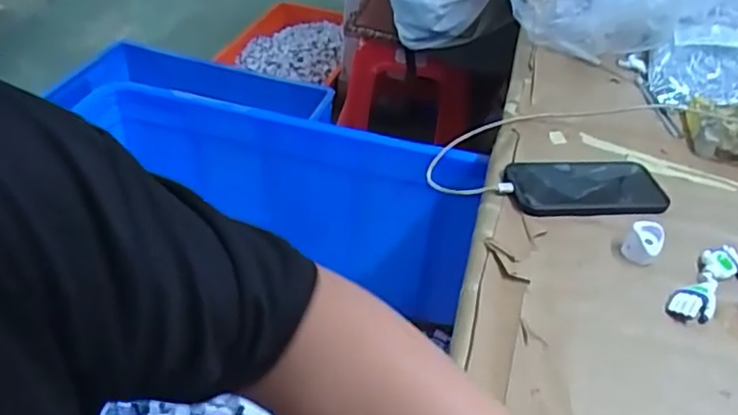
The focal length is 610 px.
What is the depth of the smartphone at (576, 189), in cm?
63.9
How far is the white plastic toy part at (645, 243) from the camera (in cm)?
56.4
